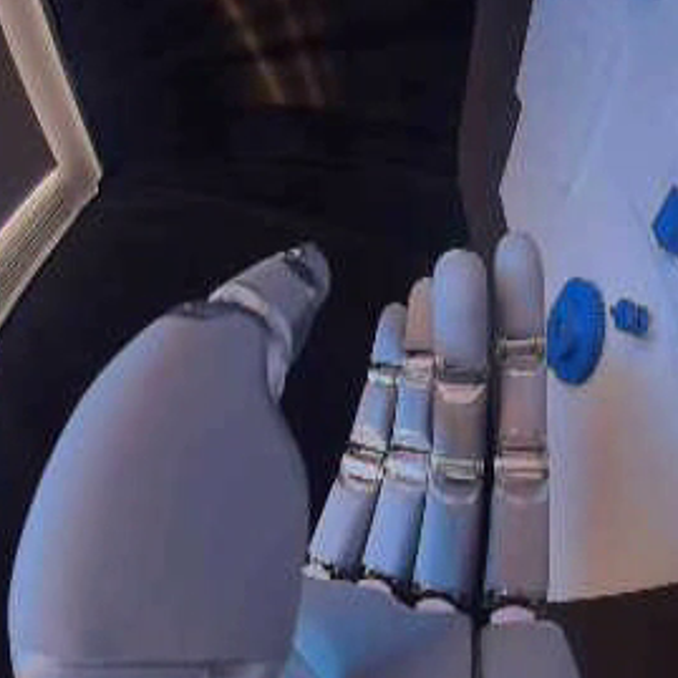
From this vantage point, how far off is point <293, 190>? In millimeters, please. ~1042mm
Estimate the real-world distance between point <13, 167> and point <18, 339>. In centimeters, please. ~49cm
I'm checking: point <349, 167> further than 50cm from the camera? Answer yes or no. Yes
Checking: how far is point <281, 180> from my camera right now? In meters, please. ~1.04m
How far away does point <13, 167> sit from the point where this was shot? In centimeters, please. ~78cm
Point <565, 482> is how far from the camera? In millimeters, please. ~218mm
